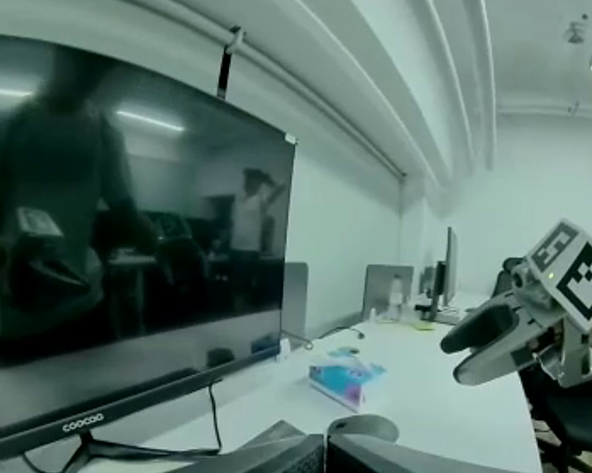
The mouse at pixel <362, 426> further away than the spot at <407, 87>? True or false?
False
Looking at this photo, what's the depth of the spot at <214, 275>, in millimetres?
Around 315 millimetres
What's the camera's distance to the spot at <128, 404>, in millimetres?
Around 211 millimetres
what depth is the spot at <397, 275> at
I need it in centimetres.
Around 110.1 centimetres
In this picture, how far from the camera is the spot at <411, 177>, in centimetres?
Around 210.0 centimetres
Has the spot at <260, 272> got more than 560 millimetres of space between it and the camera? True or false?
False
